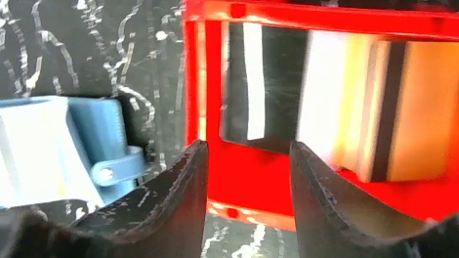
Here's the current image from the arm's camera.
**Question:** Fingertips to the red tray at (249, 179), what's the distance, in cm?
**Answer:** 9.5

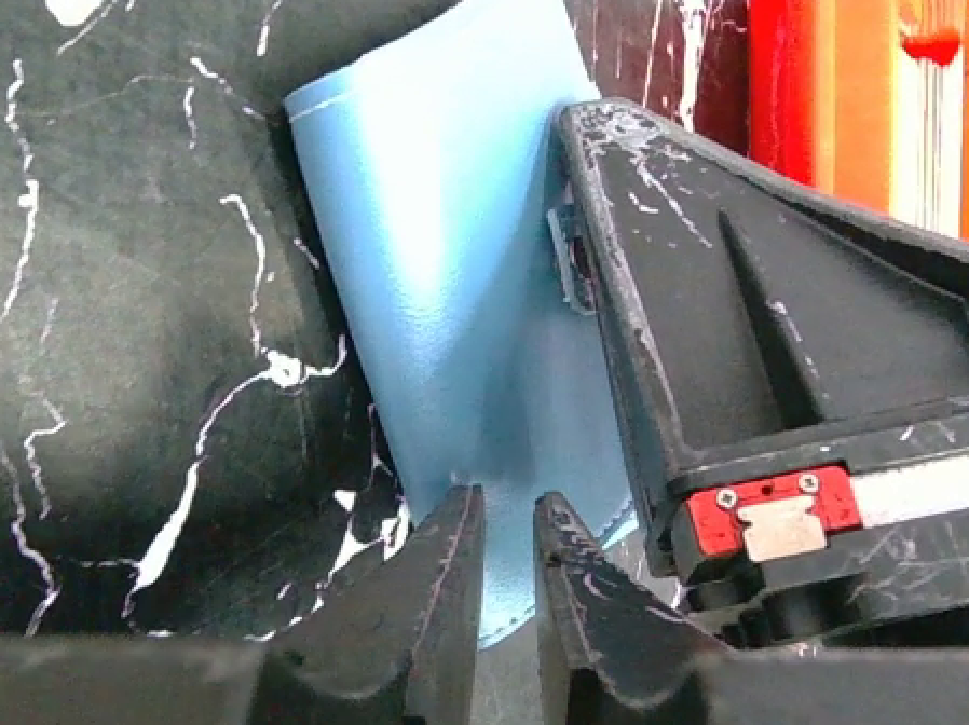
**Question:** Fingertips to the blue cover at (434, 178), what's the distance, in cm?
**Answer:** 5.8

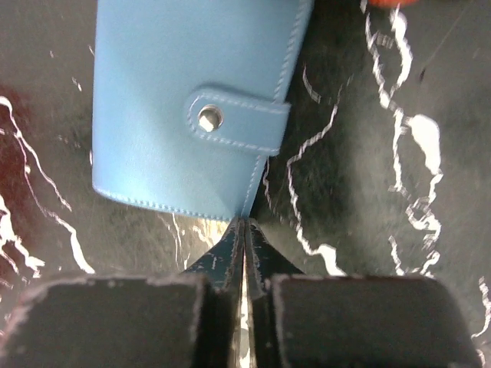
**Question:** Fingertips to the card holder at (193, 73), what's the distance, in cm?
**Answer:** 7.4

